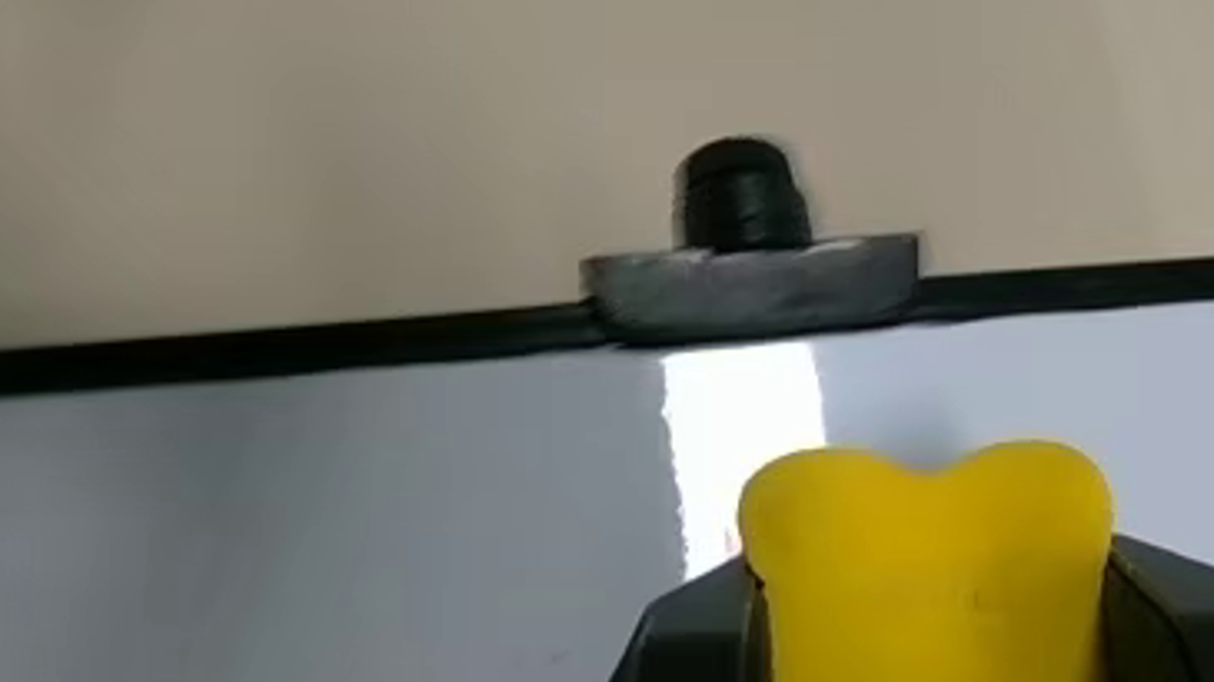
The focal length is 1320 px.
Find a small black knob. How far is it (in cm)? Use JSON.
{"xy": [740, 201], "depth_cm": 12.2}
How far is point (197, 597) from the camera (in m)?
0.111
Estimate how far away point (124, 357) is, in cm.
11.4
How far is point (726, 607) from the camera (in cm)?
9.1
